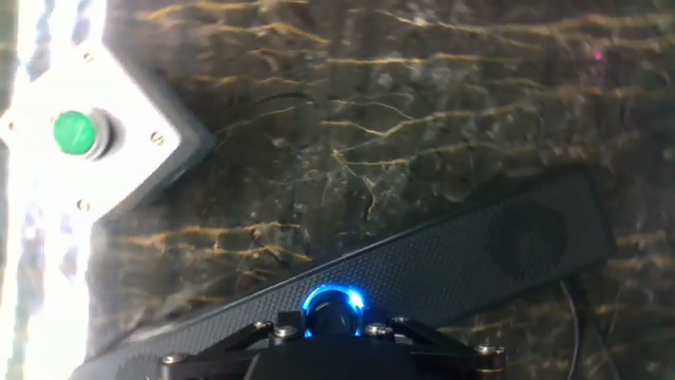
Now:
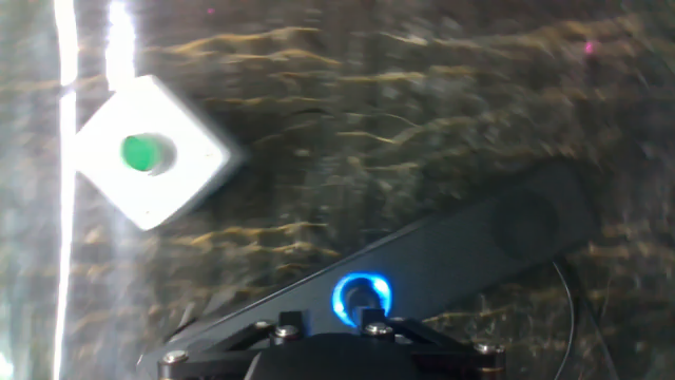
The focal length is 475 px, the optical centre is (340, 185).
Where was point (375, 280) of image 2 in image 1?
[350, 293]
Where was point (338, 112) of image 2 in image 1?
[320, 98]
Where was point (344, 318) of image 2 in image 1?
hidden
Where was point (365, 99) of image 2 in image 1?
[352, 85]
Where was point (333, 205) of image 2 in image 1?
[309, 203]
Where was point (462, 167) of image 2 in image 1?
[459, 167]
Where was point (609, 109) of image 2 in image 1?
[627, 108]
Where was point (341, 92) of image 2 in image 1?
[325, 75]
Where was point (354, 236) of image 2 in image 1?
[334, 241]
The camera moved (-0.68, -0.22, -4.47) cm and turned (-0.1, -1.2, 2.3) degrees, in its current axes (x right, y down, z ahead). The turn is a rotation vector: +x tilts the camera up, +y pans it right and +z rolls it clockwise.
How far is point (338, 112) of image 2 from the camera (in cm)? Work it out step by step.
In image 1: (320, 98)
Lens distortion: small
Corrected for the turn = (320, 98) rotated by (0.1, 1.2, -2.3) degrees = (326, 98)
Parallax in y = 98 − 112 = -14 px
Pixels from centre = 98 − 185 = -87 px
Depth = (focal length × move down − pixels from centre × move ahead) ÷ parallax = (475 × (-0.22) − (-87) × (-4.47)) ÷ (-14) = (-104.5 − 388.89) ÷ (-14) = -493.39 ÷ (-14) = 35.2 cm
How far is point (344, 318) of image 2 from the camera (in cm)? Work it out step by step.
In image 1: hidden, so can't triangulate
Estimated depth ≈ 29.3 cm
